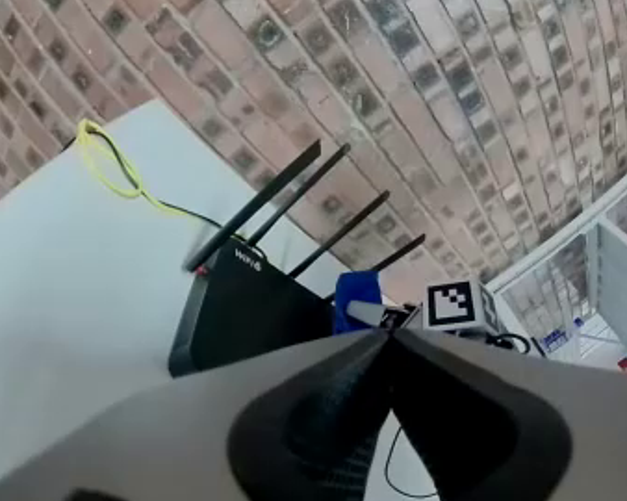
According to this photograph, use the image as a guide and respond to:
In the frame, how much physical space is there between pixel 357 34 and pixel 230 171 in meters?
0.340

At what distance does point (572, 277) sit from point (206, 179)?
54.28 inches

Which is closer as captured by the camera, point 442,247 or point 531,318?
point 442,247

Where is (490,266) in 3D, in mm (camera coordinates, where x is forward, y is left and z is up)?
(779, -550, -72)

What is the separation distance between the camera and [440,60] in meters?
0.394

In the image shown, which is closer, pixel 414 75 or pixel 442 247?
pixel 414 75

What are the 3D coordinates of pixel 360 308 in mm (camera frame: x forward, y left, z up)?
(385, -62, -81)

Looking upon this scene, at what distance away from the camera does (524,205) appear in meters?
0.625

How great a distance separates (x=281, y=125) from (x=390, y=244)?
1.265 ft

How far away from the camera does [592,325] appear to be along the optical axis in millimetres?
1158

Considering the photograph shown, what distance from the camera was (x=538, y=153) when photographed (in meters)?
0.517

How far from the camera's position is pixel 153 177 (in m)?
0.365

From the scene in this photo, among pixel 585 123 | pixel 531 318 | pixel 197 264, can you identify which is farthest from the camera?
pixel 531 318

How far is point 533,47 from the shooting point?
0.352 meters

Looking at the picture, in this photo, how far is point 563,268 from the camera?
84.6 cm

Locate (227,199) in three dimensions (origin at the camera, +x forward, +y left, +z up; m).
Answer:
(0.481, 0.148, 0.082)

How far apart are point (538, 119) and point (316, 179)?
562mm

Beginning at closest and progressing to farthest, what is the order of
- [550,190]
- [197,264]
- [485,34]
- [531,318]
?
[197,264]
[485,34]
[550,190]
[531,318]

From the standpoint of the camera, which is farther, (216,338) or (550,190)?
(550,190)

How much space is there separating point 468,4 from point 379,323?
556 mm

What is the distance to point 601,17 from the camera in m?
0.269

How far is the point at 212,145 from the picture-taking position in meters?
0.508

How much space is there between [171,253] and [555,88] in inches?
31.26
